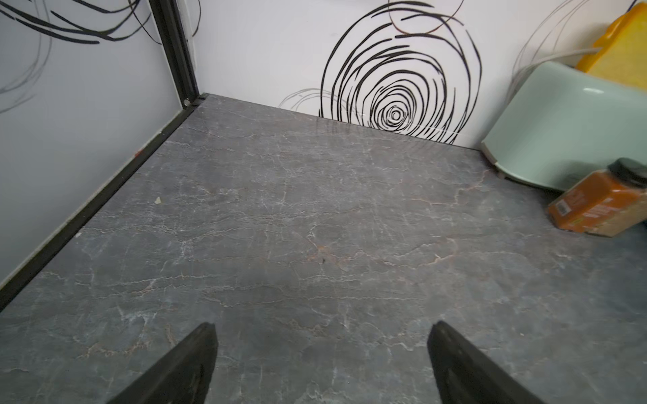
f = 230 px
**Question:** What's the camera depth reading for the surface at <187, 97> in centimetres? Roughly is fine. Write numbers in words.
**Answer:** forty-five centimetres

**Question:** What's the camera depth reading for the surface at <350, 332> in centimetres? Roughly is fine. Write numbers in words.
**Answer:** twenty-two centimetres

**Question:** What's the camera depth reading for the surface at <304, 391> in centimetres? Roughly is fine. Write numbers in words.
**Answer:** eighteen centimetres

